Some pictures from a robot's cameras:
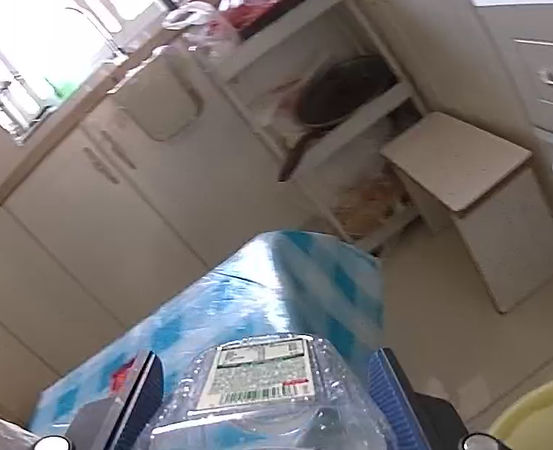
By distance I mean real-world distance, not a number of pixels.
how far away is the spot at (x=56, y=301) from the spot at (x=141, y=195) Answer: 0.48 meters
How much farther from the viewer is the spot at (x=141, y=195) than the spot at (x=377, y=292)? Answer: 0.51 meters
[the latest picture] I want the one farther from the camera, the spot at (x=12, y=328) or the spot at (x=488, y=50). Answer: the spot at (x=12, y=328)
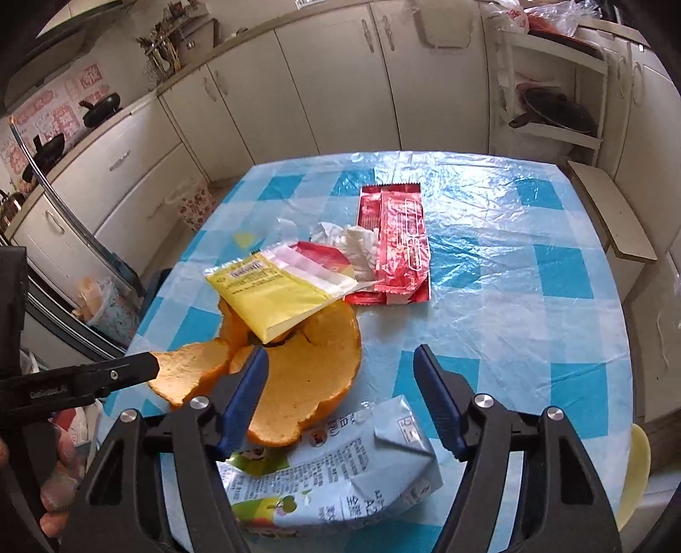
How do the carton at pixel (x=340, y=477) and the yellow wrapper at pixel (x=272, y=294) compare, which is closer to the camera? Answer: the carton
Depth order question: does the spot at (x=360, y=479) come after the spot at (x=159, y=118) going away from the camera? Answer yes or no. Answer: no
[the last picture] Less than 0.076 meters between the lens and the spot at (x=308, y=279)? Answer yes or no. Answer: no
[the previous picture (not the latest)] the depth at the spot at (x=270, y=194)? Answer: 1.29 meters
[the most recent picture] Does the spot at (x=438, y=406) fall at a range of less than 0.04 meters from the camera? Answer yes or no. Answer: no
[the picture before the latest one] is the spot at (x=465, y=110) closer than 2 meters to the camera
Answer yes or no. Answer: yes
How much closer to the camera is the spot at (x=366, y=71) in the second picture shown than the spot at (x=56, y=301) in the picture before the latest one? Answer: 0.65 meters
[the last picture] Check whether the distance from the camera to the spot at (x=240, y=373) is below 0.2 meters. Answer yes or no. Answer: yes
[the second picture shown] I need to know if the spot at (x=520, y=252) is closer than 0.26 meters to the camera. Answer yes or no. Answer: yes
